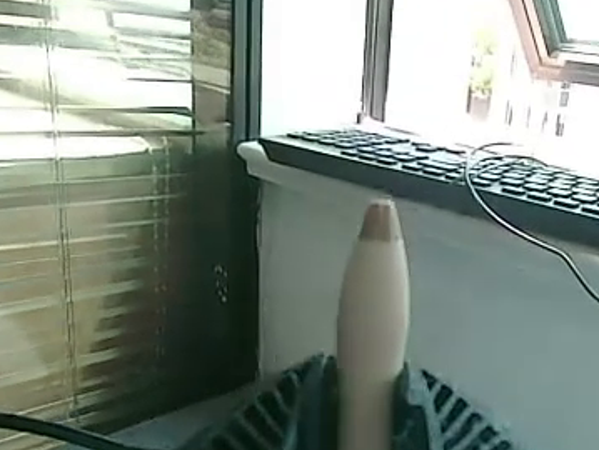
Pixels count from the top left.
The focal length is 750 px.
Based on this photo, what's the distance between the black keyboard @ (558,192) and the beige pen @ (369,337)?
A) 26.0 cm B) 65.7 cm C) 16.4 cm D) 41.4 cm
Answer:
D
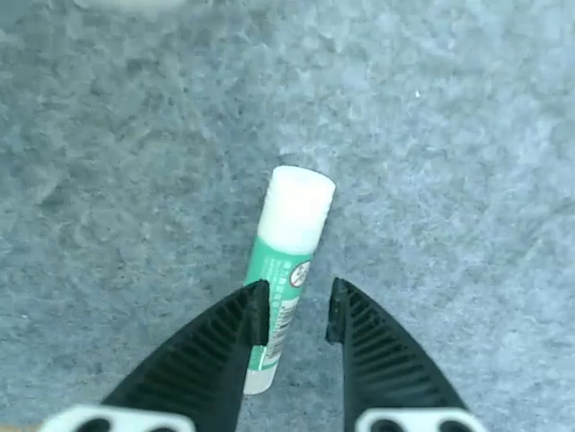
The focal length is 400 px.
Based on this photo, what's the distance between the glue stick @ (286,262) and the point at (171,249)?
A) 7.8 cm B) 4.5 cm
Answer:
B
